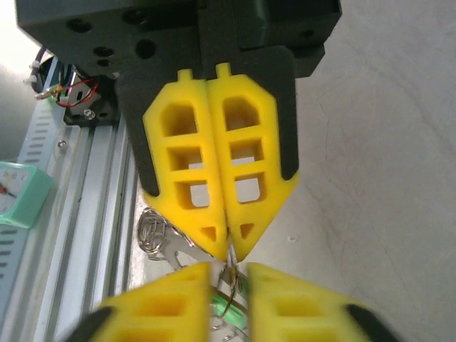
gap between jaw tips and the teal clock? ~0.284 meters
